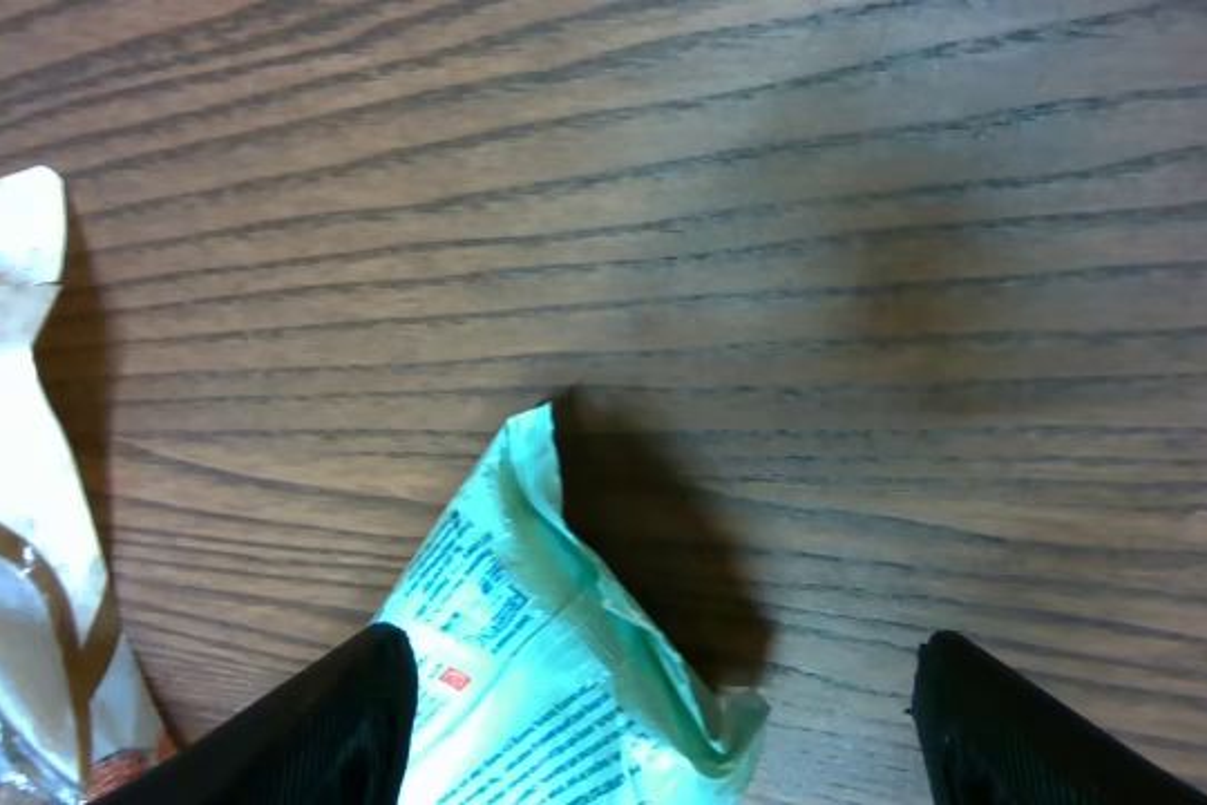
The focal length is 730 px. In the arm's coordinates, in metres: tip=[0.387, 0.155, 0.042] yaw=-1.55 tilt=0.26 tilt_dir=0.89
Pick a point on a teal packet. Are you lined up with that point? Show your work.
Teal packet: at (571, 716)
Where the gripper would land: (723, 515)
Offset right in the image ≈ -0.021 m
Offset up in the image ≈ -0.026 m
Image right, in the arm's axes = (cos(yaw), sin(yaw)) = (cos(-1.55), sin(-1.55)) = (0.021, -1.000)
Image up, in the arm's axes = (-sin(yaw), cos(yaw)) = (1.000, 0.021)
Move = offset right × image right + offset up × image up = -0.021 × (0.021, -1.000) + (-0.026) × (1.000, 0.021) = (-0.026, 0.020) m
New position = tip + move = (0.387, 0.155) + (-0.026, 0.020) = (0.361, 0.175) m
Length of the move = √((-0.026)² + 0.020²) = 0.033 m
Lined up (within 0.02 m)? 0.033 ≥ 0.02, so no
